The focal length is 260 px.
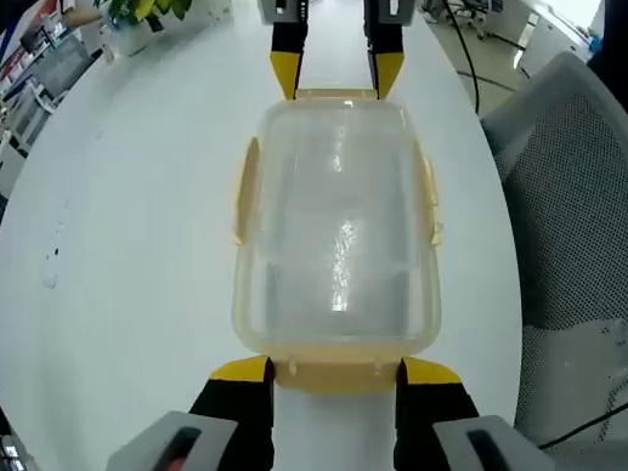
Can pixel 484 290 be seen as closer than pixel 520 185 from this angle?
Yes

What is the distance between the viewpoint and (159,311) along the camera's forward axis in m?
0.203

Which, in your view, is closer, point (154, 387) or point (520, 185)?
point (154, 387)

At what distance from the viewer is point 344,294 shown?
16.8cm

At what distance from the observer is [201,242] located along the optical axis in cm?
22.5

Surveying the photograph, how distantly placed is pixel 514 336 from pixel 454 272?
0.296 ft

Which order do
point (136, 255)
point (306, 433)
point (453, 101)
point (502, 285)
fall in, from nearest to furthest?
point (306, 433), point (502, 285), point (136, 255), point (453, 101)

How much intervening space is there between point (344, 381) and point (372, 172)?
0.153 m

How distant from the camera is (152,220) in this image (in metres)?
0.239

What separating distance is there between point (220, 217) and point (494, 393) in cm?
30.1

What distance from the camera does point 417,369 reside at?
0.087 meters

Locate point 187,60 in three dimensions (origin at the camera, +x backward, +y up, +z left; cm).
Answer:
(-37.0, 33.8, 25.5)

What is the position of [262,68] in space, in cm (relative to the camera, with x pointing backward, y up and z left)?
(-32.1, 24.8, 8.2)

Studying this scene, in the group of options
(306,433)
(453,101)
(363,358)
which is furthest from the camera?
(453,101)

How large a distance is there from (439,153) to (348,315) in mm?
197

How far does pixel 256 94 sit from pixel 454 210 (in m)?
0.277

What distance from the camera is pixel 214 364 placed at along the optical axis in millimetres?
184

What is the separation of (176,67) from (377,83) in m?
0.433

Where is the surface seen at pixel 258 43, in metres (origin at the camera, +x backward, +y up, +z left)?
(-0.361, 0.345, 0.110)

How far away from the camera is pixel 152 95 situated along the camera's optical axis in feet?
1.103

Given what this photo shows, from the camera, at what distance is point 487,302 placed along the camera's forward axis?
184 millimetres

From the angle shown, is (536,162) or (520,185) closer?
(536,162)

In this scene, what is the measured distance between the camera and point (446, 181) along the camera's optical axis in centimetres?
23.0
